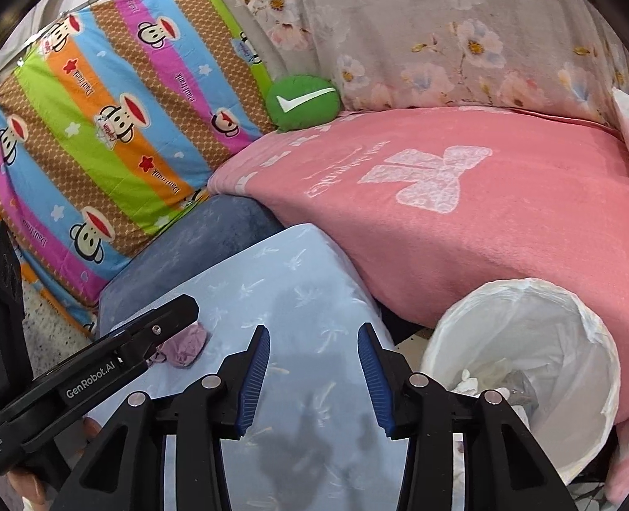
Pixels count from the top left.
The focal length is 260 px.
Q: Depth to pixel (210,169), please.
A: About 40.4 in.
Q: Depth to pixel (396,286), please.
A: About 17.9 in.
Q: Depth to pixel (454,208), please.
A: About 13.2 in.
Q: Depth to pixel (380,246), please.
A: About 16.9 in.
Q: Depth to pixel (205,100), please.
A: About 34.6 in.
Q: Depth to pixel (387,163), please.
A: About 20.5 in.
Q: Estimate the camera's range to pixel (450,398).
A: About 2.7 in.
